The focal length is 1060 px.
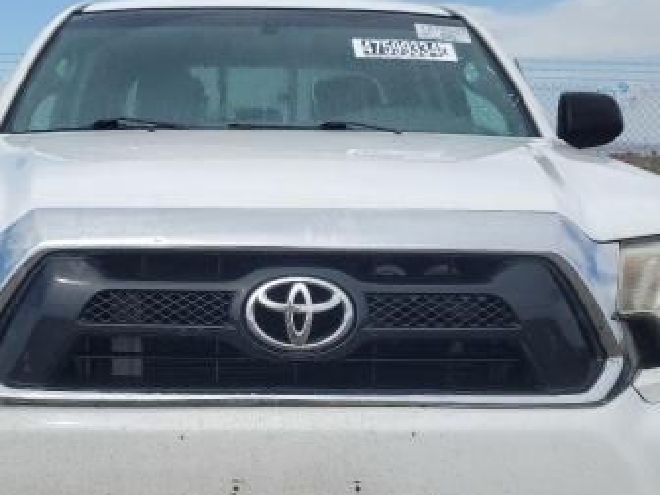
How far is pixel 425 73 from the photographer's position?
11.6 ft

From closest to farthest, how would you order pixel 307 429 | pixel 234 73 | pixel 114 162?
pixel 307 429, pixel 114 162, pixel 234 73

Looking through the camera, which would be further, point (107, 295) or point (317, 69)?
point (317, 69)

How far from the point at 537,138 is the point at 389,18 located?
81 centimetres

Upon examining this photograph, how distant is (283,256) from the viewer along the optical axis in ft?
6.38

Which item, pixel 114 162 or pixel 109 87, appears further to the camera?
pixel 109 87

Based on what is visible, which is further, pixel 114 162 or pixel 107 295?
pixel 114 162

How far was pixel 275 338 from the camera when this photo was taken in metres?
1.91

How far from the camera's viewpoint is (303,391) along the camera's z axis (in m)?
1.92

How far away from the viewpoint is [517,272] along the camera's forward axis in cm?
198

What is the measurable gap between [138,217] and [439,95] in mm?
1730

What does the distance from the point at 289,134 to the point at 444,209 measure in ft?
3.18

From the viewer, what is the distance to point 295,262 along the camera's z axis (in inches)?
76.8

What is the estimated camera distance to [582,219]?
208 cm

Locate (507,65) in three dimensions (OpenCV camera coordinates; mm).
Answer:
(585, -597, 3581)

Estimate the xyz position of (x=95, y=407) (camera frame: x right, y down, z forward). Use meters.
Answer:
(-0.42, 0.29, 1.87)

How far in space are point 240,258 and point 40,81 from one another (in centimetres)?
180

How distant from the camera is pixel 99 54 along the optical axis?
11.6 feet

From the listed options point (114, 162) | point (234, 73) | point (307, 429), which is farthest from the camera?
point (234, 73)

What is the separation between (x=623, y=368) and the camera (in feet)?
6.52

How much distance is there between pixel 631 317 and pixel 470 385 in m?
0.33

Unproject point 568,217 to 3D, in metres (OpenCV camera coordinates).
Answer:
(0.46, -0.06, 2.06)

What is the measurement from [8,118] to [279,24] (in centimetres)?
96
